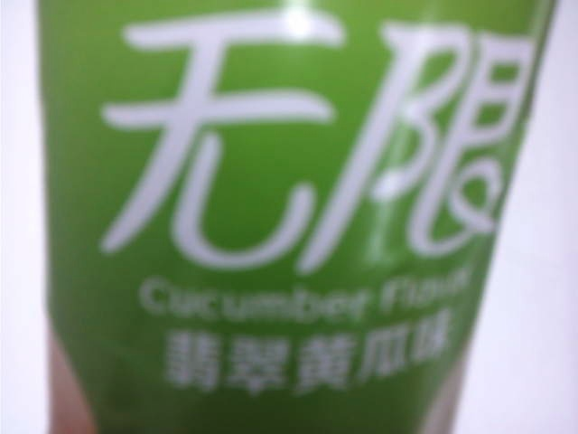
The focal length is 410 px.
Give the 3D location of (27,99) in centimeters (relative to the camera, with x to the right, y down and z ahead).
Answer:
(-17.0, -7.4, 25.9)

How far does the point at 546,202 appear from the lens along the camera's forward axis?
24.1 cm

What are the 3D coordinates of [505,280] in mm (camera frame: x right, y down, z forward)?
(120, 36, 236)

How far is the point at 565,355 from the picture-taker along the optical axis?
0.759 ft

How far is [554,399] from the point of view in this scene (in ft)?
0.751

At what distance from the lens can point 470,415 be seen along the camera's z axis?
229mm

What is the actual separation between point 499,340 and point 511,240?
57 mm

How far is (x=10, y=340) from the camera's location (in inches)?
9.58

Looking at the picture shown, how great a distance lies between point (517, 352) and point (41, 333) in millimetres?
275

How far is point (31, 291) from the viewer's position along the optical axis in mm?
246

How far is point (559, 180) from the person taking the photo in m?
0.242

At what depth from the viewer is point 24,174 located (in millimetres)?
254

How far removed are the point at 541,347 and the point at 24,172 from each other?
0.323 meters

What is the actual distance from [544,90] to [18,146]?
32.4cm

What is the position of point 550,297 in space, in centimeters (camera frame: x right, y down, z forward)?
(14.5, 4.5, 23.5)

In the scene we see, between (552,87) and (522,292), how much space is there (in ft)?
0.409

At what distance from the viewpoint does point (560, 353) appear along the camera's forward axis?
0.232 meters

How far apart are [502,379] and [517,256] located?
0.228ft
